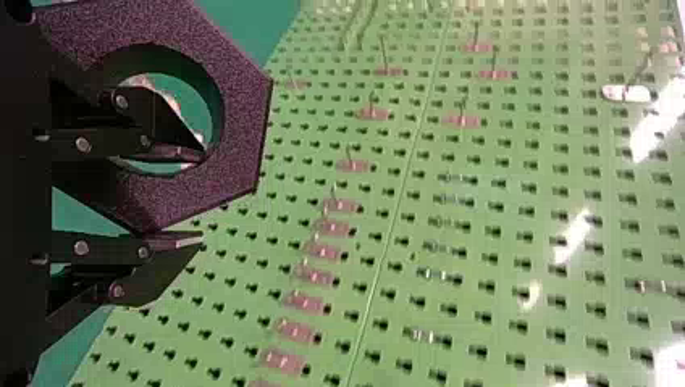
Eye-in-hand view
The spot at pixel (616, 242) is how far from the camera? Roughly is fine. Tell me briefly.

About 54 centimeters.

The spot at pixel (314, 162) is how far from the camera? Roughly is fine. Tell me briefly.

About 78 centimeters.

The spot at pixel (396, 329) is how far from the camera? Roughly is fine. Tell me briefly.

About 55 centimeters.

The spot at pixel (564, 221) is how far from the camera? Roughly is fine. Tell me briefly.

About 58 centimeters.

The spot at pixel (585, 286) is how far from the camera? Roughly is fine. Tell me briefly.

About 52 centimeters.

The spot at pixel (212, 328) is how far from the camera? Roughly is fine. Tell me briefly.

About 62 centimeters.

